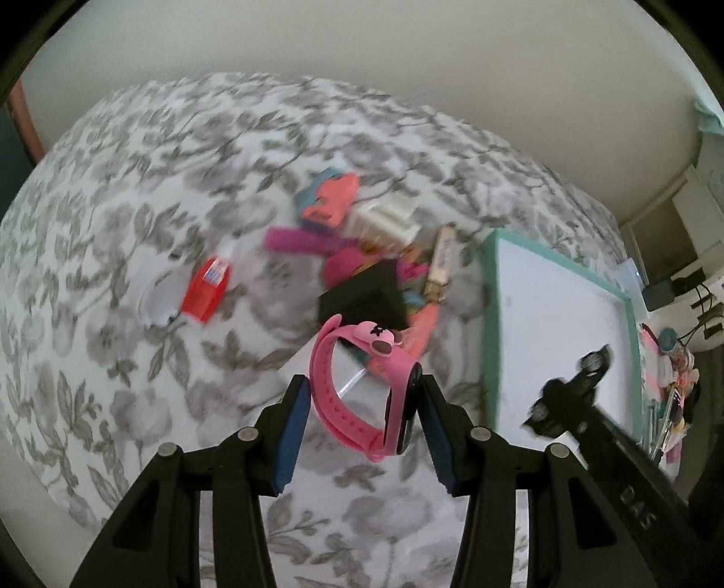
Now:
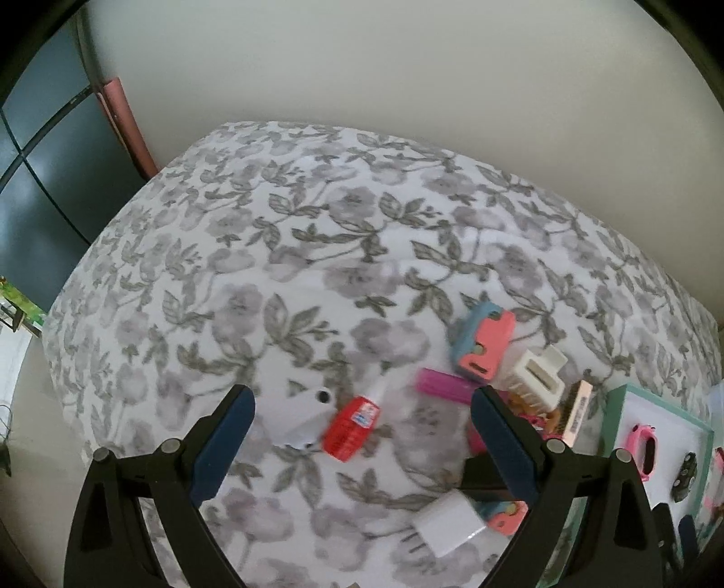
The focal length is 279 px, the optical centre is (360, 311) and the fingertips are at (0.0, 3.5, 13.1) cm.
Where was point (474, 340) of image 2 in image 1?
[316, 197]
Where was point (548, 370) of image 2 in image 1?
[397, 213]
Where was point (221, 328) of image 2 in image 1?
[99, 246]
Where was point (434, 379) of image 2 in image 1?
[281, 235]
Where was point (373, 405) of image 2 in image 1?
[223, 260]
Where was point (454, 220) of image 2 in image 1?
[305, 121]
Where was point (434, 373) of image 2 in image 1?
[280, 230]
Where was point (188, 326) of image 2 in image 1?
[74, 256]
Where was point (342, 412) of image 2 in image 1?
[195, 276]
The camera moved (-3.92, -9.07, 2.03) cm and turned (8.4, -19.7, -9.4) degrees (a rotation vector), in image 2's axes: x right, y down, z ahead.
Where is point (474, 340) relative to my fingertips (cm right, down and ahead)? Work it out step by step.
Same point in image 1: (316, 197)
Lens distortion: too large to triangulate
Depth ≈ 22.1 cm
Right of the camera ≈ 9.6 cm
Down from the camera ≈ 2.5 cm
From the fingertips = (right, down, depth) - fingertips = (9.6, 2.5, 22.1) - (0.0, 3.5, 13.1) = (9.6, -1.0, 9.0) cm
If I closed now, would that point be between the fingertips? no
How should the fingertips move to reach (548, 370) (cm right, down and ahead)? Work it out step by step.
Same point in image 1: (397, 213)
Lens distortion: too large to triangulate
Depth ≈ 19.8 cm
Right of the camera ≈ 16.2 cm
Down from the camera ≈ 5.2 cm
From the fingertips = (right, down, depth) - fingertips = (16.2, 5.2, 19.8) - (0.0, 3.5, 13.1) = (16.2, 1.7, 6.7) cm
If I closed now, would that point be between the fingertips? no
